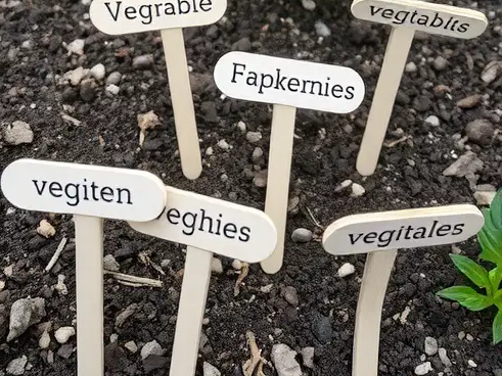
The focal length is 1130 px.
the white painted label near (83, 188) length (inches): 2.4
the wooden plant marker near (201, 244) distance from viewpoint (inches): 16.2
